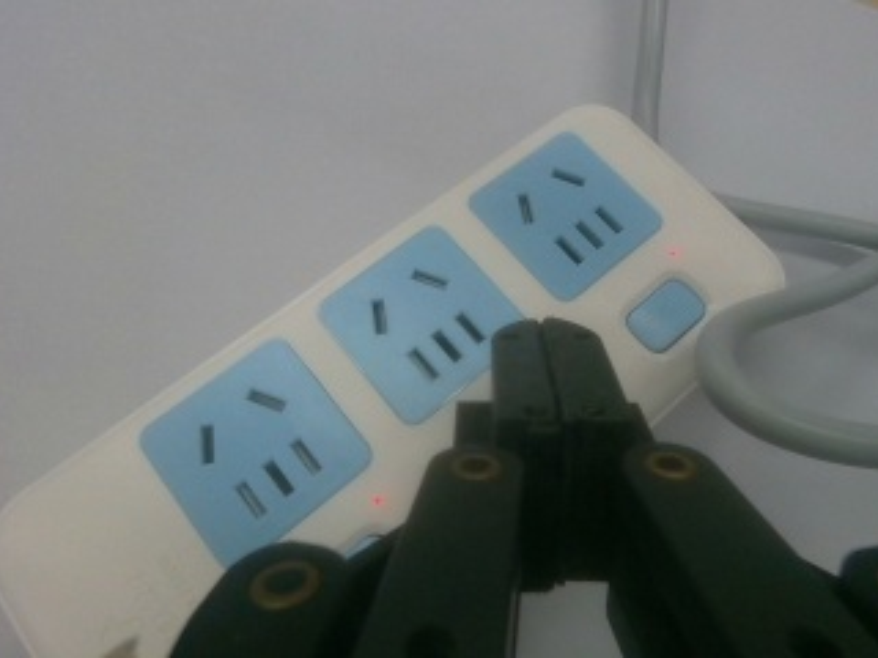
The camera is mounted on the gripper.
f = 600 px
If a spotlight sweeping sideways lit the small blue button seen at (668,313) first and then the power strip, which way was it moving, left or right?
[a] right [b] left
[b] left
If you cut out the power strip and the small blue button seen at (668,313) and pasted them in a row keeping their left-to-right order, which would be leftmost, the power strip or the small blue button seen at (668,313)?
[a] the small blue button [b] the power strip
[b] the power strip
